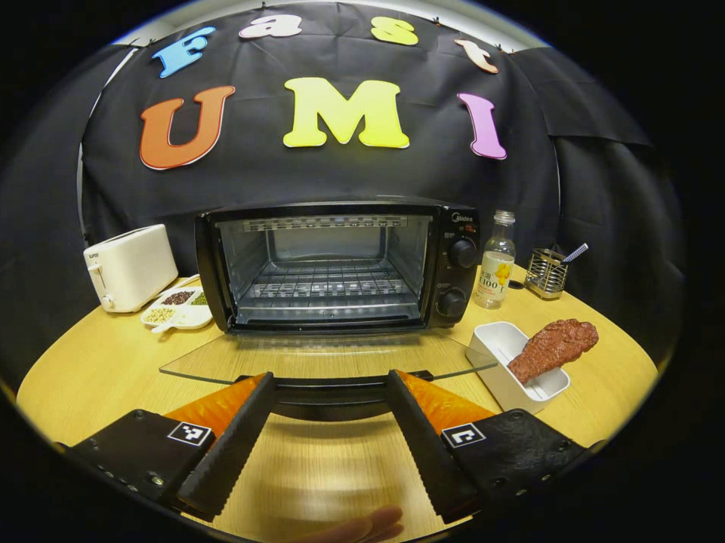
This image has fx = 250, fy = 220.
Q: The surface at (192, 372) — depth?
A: The estimated depth of the surface at (192, 372) from the camera is 206 mm.
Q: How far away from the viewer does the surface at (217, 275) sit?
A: The surface at (217, 275) appears at a camera distance of 237 mm.
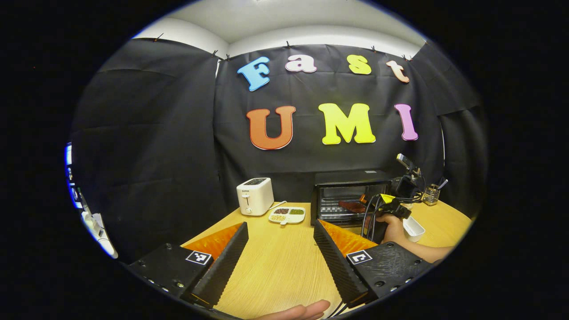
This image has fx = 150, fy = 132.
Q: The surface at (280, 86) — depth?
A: The estimated depth of the surface at (280, 86) from the camera is 775 mm.
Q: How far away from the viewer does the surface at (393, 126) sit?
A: The surface at (393, 126) appears at a camera distance of 643 mm.
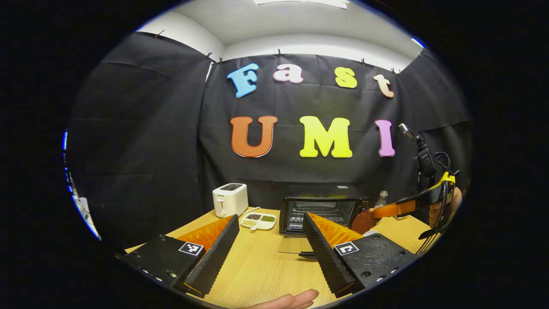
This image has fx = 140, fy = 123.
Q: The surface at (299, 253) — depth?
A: The estimated depth of the surface at (299, 253) from the camera is 291 mm.
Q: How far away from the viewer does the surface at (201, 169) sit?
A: The surface at (201, 169) appears at a camera distance of 785 mm.
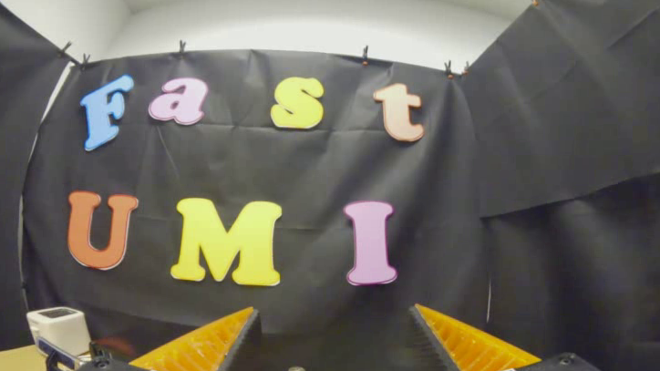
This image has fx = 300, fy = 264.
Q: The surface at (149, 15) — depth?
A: The estimated depth of the surface at (149, 15) from the camera is 1419 mm.
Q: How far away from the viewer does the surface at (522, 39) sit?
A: The surface at (522, 39) appears at a camera distance of 729 mm.
